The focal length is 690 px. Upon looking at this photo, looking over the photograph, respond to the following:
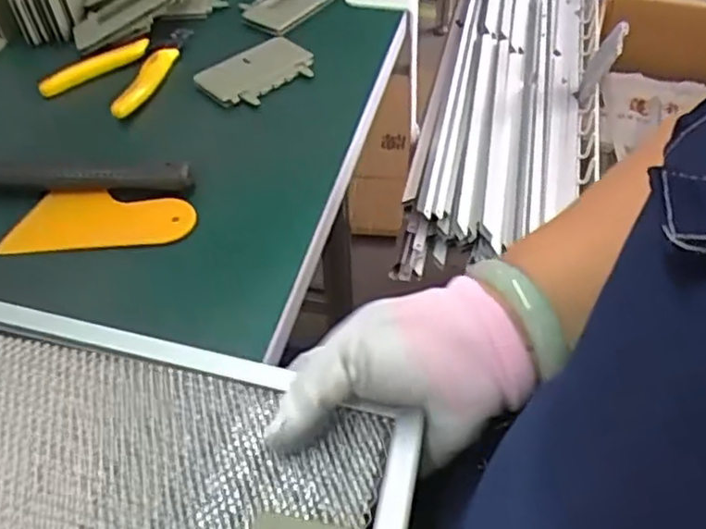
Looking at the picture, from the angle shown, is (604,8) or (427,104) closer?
(427,104)

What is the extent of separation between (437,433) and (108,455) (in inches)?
6.16

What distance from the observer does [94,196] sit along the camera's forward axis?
0.43 meters

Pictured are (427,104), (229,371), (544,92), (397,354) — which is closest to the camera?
(397,354)

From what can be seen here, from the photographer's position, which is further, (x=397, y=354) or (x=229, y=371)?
(x=229, y=371)

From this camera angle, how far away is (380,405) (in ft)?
1.04

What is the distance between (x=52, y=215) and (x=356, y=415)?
0.763 feet

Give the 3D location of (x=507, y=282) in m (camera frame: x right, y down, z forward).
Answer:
(0.071, 0.008, 0.312)

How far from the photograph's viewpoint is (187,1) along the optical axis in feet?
1.88

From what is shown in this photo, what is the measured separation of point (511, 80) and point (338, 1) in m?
0.27

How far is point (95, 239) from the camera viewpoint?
0.41m

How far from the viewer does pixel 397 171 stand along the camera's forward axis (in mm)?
1548

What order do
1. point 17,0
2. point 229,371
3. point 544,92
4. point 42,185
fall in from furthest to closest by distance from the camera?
point 544,92
point 17,0
point 42,185
point 229,371

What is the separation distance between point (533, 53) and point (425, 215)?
0.32m

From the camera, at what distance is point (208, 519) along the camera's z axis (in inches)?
12.04

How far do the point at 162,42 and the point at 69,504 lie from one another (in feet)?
1.16

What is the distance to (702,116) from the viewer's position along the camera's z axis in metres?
0.20

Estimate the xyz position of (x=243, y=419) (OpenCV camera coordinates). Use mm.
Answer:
(-51, 73, 326)

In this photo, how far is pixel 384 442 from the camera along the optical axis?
1.022ft

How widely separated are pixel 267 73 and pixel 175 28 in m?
0.11

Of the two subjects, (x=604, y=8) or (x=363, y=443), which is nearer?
(x=363, y=443)

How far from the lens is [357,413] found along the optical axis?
319 mm

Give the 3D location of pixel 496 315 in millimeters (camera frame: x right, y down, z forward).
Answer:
(65, 23, 307)
